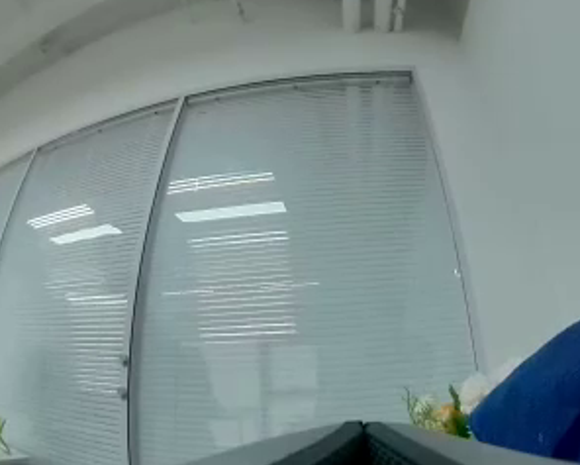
For the spot at pixel x=122, y=354 versus the spot at pixel x=167, y=159, the deeper object is the spot at pixel x=167, y=159.
The distance separating the spot at pixel x=255, y=312 and the spot at pixel x=408, y=228 is roughly 55 cm.
Between the spot at pixel x=408, y=228 and the spot at pixel x=461, y=381, the one closer to the camera is the spot at pixel x=461, y=381.
The actual distance between the spot at pixel x=122, y=354 and the spot at pixel x=167, y=159 is close to 78 cm.
The spot at pixel x=298, y=318 is at a depth of 84 cm.
The spot at pixel x=528, y=50 has a depth from the camera of 71 cm.
The spot at pixel x=255, y=312 has a depth from the camera of 88 cm.
